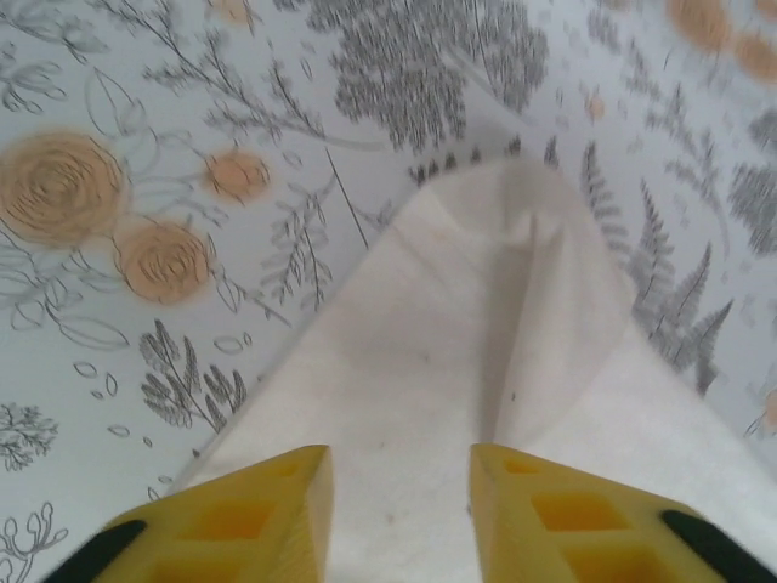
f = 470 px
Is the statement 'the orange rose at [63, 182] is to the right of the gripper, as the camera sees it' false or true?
False
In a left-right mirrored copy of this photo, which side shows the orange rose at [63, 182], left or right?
Right
